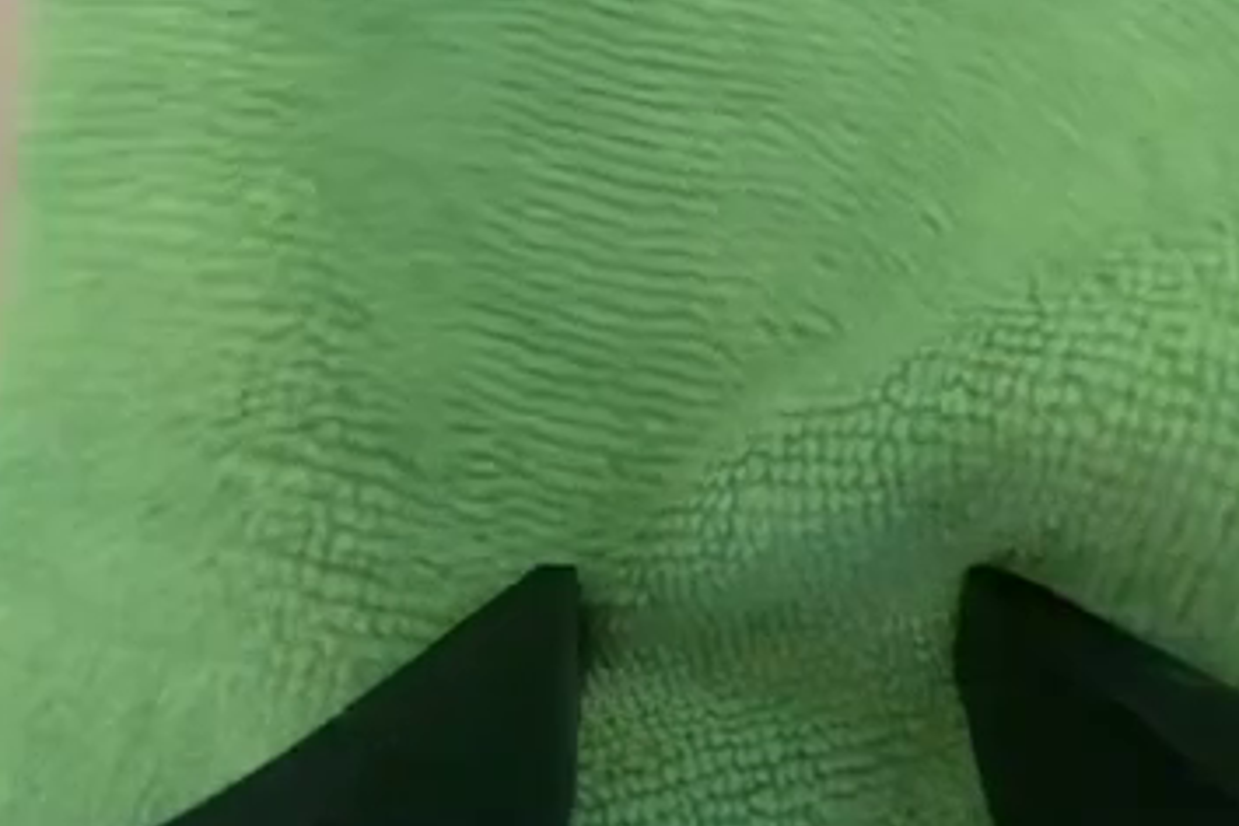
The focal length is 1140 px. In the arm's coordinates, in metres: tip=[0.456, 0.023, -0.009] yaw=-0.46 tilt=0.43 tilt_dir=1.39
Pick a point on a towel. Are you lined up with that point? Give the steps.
Towel: at (775, 624)
Going straight down, the gripper lands at: (797, 622)
Gap right in the picture ≈ -0.002 m
Gap up in the picture ≈ 0.000 m
Picture right, in the arm's axes = (cos(yaw), sin(yaw)) = (cos(-0.46), sin(-0.46)) = (0.896, -0.444)
Picture up, in the arm's axes = (-sin(yaw), cos(yaw)) = (0.444, 0.896)
Move = gap right × picture right + gap up × picture up = -0.002 × (0.896, -0.444) + 0.000 × (0.444, 0.896) = (-0.002, 0.001) m
New position = tip + move = (0.456, 0.023) + (-0.002, 0.001) = (0.454, 0.024) m
Length of the move = √((-0.002)² + 0.001²) = 0.002 m
Lined up (within 0.02 m)? 0.002 < 0.02, so yes
